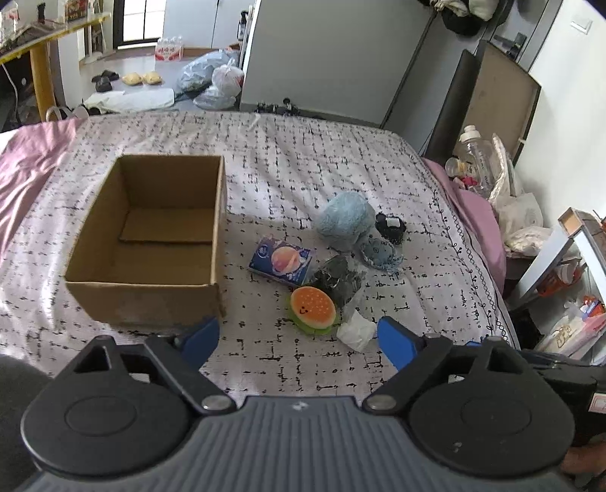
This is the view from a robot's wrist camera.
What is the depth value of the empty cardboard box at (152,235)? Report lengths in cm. Close to 34.0 cm.
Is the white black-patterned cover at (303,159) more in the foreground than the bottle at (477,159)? yes
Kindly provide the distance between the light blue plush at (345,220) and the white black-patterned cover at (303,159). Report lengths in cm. About 22.5 cm.
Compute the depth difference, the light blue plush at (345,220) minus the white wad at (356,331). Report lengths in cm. The light blue plush at (345,220) is 6.1 cm farther back.
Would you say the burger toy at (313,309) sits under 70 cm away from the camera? yes
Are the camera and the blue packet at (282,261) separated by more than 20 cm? yes
